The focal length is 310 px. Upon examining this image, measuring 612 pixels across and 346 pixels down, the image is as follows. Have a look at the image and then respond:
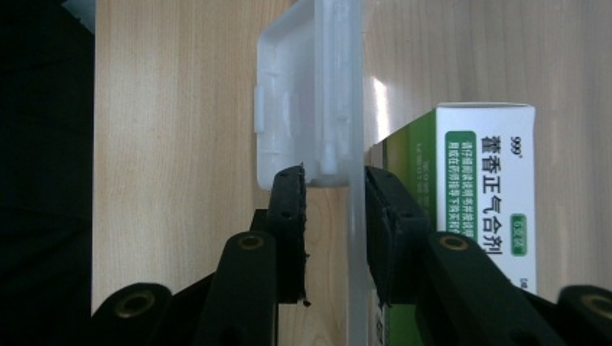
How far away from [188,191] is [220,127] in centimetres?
4.2

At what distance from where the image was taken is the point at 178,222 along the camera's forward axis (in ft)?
0.60

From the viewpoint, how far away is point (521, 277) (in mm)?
88

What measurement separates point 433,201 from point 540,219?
0.13 metres

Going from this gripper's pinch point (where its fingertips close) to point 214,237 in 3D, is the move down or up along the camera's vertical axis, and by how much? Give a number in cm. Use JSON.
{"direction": "down", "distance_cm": 3.1}

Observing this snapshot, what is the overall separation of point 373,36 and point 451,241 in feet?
0.51

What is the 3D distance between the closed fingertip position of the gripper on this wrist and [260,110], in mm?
52

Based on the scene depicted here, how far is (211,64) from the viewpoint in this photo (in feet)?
0.62

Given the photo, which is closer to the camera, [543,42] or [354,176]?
[354,176]

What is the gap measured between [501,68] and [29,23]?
1.013ft

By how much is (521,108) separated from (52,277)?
11.33 inches

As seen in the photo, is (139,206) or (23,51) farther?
(23,51)

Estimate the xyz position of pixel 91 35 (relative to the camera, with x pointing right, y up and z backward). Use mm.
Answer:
(-150, 96, -218)

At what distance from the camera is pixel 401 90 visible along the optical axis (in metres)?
0.19

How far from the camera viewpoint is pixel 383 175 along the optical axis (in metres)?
0.09

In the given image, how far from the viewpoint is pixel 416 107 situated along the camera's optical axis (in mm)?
186

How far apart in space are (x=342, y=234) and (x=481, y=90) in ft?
0.39

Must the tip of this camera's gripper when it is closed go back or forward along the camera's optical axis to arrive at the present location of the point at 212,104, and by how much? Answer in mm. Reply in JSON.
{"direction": "forward", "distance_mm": 75}

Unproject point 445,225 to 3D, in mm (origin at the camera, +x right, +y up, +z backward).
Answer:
(40, -15, -90)

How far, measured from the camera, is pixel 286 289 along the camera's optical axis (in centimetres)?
7.7

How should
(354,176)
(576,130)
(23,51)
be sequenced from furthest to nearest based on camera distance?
1. (23,51)
2. (576,130)
3. (354,176)

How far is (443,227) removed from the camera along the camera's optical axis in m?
0.09

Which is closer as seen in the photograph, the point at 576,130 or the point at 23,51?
the point at 576,130

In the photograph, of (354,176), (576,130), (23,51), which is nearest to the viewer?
(354,176)

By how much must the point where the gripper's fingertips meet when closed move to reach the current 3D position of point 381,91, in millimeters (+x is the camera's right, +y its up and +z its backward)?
(37, 55, -75)

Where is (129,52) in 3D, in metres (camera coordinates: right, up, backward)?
(-0.107, 0.073, -0.189)

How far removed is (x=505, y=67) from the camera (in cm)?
18.6
